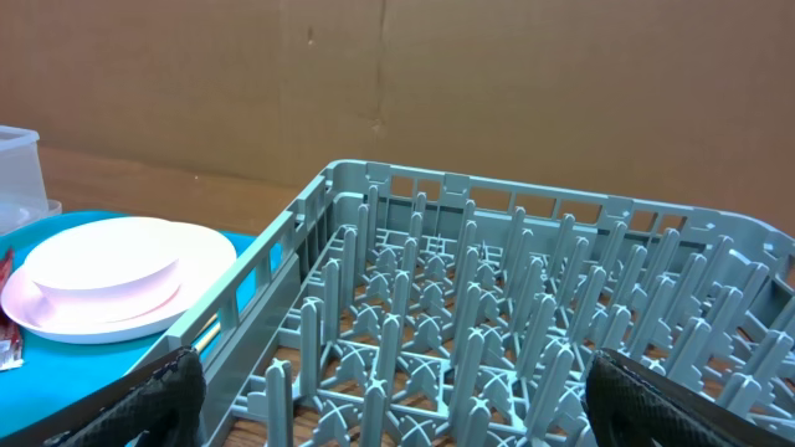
<question>Would the white bowl located at (101, 268) have to move leftward in the picture to reach its centre?</question>
<answer>no</answer>
<question>Would tapping the white bowl located at (101, 268) from the left move it closer to the middle of the image?</question>
<answer>yes</answer>
